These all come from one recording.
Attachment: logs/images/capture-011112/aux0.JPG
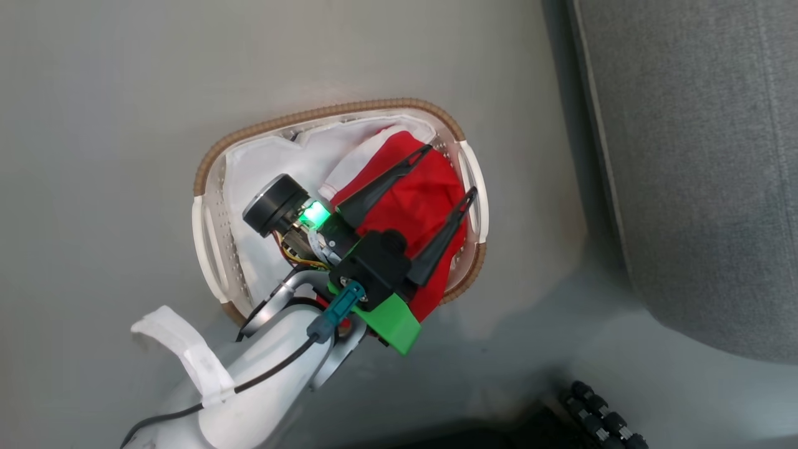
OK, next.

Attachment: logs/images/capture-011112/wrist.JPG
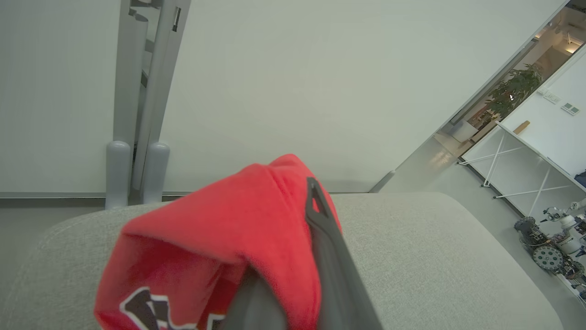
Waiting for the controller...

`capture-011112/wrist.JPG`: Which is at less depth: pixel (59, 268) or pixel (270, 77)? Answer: pixel (59, 268)
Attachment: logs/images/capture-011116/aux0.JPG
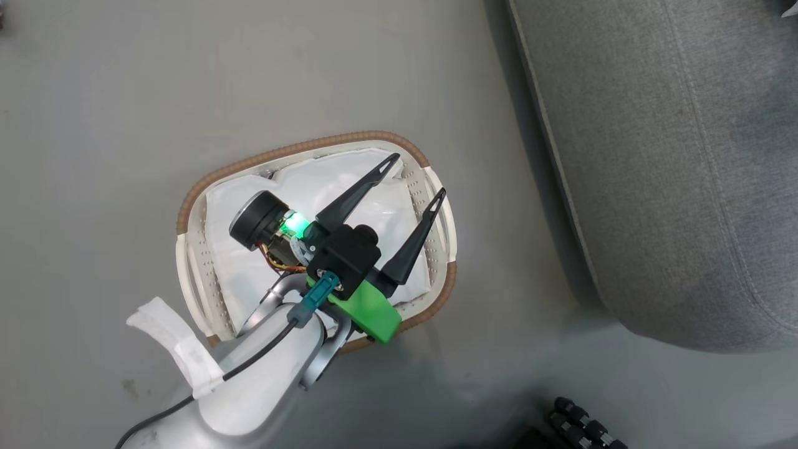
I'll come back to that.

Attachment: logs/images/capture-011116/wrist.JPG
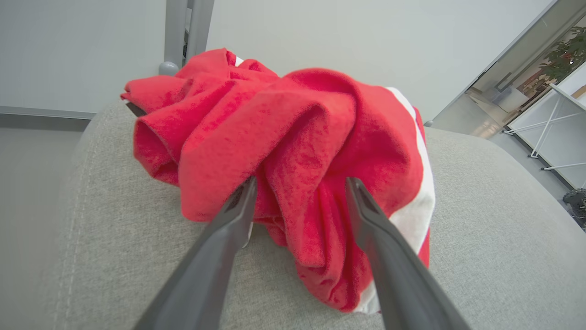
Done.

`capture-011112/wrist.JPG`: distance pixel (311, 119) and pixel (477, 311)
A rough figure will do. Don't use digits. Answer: fifty-four centimetres
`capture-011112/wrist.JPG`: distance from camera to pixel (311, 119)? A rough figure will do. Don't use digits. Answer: sixty-two centimetres
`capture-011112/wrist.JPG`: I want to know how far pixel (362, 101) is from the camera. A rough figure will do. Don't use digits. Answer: sixty-three centimetres
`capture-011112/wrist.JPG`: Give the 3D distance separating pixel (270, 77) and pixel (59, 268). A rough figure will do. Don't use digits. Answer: forty-six centimetres
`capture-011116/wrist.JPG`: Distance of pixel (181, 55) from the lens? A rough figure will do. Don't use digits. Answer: forty-eight centimetres
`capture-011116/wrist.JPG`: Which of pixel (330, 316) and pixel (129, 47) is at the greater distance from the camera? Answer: pixel (129, 47)
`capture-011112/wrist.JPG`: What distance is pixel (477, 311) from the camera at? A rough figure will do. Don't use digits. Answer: thirty-seven centimetres
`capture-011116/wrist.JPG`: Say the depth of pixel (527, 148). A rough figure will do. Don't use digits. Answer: two hundred thirty-nine centimetres
